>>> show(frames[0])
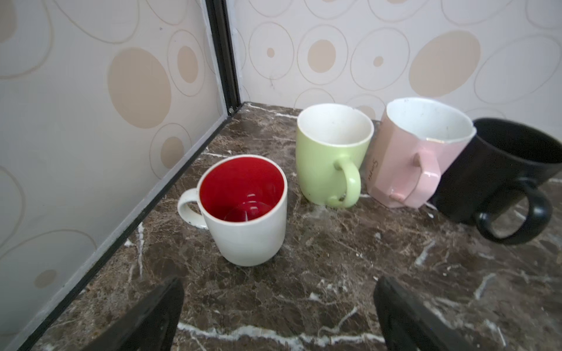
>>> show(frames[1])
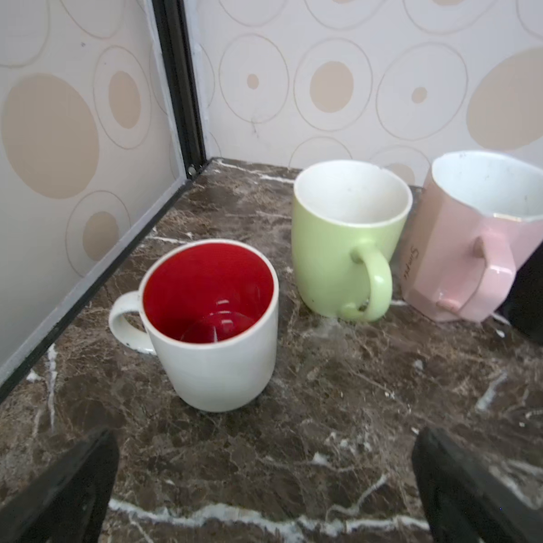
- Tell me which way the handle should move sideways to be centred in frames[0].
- Right.
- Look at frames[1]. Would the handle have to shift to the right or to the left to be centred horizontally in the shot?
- Right.
